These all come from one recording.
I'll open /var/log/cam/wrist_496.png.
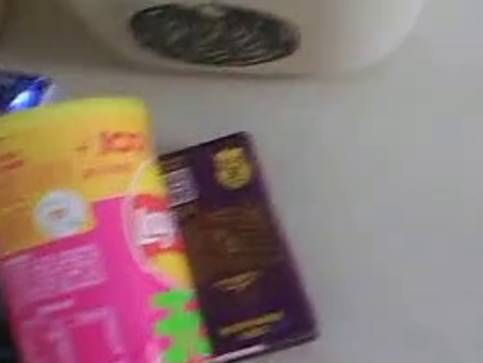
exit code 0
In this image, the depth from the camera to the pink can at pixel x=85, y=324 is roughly thirty centimetres.
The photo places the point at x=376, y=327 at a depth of thirty-seven centimetres.
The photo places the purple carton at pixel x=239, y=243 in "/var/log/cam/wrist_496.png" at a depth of thirty-six centimetres.
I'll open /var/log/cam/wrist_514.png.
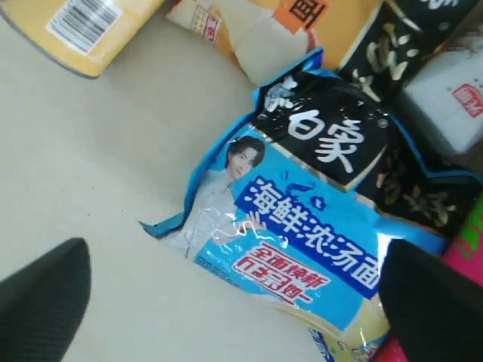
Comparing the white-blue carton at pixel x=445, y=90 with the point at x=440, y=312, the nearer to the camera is the point at x=440, y=312.
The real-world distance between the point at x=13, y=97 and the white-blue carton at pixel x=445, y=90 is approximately twenty-nine centimetres.
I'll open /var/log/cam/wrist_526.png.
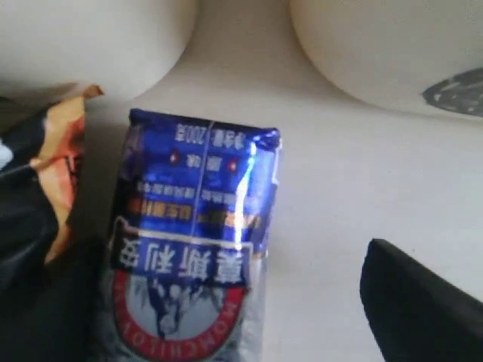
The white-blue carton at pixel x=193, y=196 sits ten centimetres from the camera.
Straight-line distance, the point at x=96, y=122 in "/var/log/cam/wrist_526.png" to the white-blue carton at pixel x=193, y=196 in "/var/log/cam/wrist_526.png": seven centimetres.
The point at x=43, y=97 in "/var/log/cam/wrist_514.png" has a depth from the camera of twenty-seven centimetres.
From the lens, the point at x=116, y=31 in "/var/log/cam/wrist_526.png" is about ten centimetres away.
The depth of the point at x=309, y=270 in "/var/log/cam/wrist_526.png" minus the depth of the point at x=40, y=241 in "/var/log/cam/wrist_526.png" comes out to five centimetres.
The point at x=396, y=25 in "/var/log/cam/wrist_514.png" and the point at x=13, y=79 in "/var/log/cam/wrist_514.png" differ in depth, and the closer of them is the point at x=396, y=25 in "/var/log/cam/wrist_514.png".
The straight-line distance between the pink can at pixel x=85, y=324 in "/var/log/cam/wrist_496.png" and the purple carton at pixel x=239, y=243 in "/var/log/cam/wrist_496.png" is eight centimetres.
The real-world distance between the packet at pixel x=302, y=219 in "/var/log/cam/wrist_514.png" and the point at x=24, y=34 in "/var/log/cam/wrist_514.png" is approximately eighteen centimetres.
